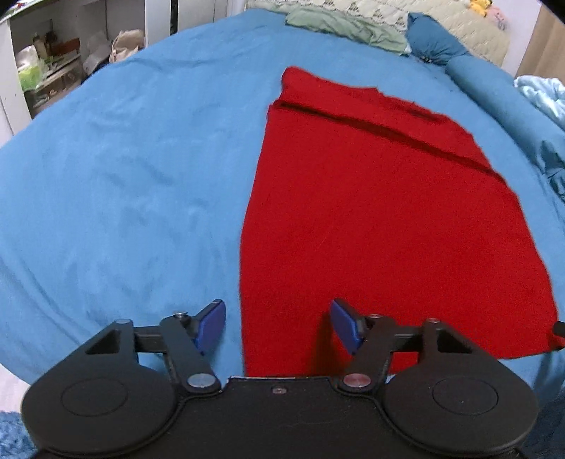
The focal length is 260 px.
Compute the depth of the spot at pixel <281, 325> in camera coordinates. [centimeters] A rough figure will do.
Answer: ~16 cm
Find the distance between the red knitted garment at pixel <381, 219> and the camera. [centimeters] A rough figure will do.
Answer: ~23 cm
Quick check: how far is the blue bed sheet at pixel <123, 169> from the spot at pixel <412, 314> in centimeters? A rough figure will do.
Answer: ~30 cm
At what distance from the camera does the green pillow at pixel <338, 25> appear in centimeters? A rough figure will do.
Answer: ~94 cm
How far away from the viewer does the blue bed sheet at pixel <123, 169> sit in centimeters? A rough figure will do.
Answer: ~23 cm
